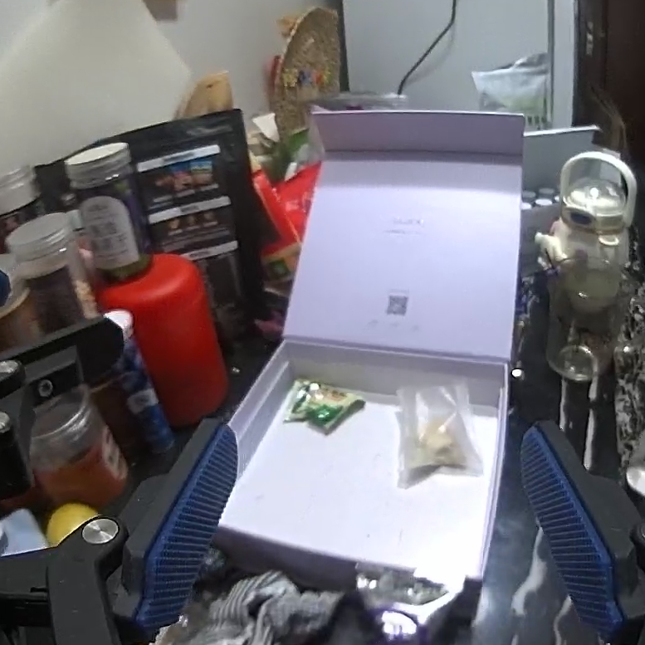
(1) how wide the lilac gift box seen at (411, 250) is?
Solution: Close to 21.9 cm.
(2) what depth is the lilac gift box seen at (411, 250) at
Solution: 50.7 cm or so.
